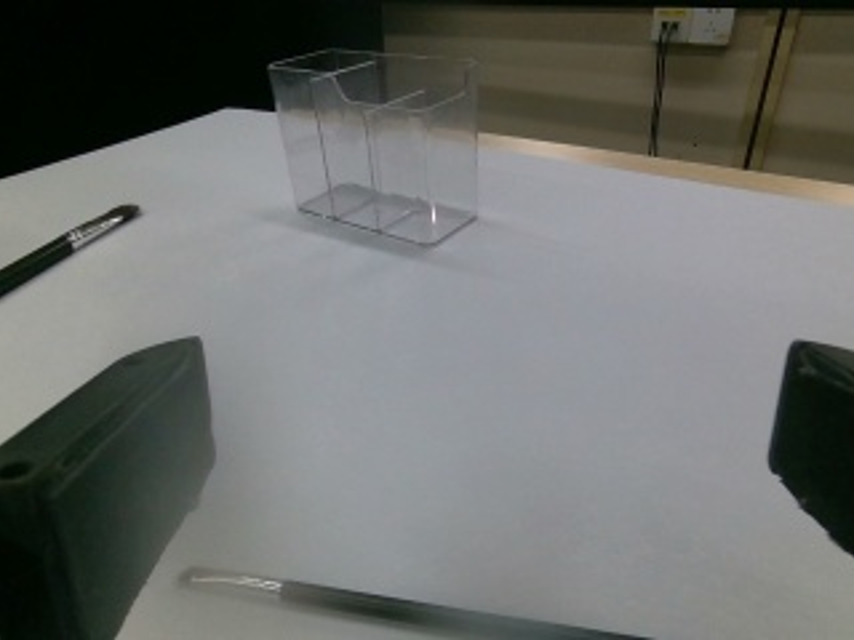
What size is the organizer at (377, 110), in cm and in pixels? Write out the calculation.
Real size ≈ 12.0 cm
Edge pixels: (373, 54), (373, 230)
Apparent size = 230 - 54 = 176 px
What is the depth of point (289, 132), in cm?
38.4
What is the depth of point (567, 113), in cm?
154.0
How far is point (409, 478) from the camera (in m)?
0.21
